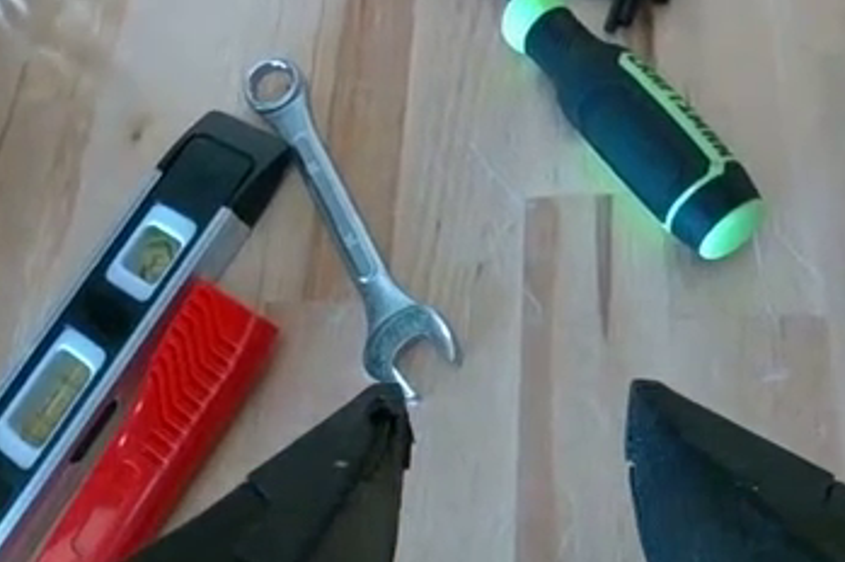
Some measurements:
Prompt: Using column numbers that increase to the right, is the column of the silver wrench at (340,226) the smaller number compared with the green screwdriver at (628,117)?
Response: yes

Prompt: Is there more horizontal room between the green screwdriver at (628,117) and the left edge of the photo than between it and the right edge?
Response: yes

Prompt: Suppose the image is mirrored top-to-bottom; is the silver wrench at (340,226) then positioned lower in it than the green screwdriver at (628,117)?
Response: no

